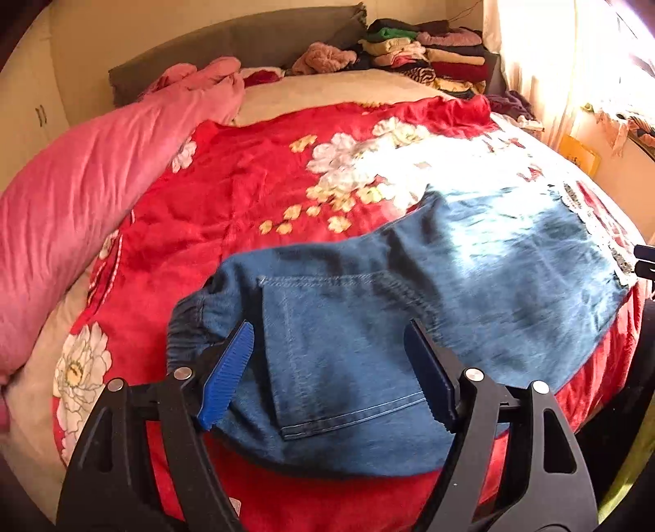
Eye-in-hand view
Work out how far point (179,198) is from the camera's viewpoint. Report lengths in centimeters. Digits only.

30.5

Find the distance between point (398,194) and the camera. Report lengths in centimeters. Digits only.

27.1

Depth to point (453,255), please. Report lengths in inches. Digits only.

7.5

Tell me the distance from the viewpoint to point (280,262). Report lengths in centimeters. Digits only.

18.0

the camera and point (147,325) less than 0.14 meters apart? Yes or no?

no

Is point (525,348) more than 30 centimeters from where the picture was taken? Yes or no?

no

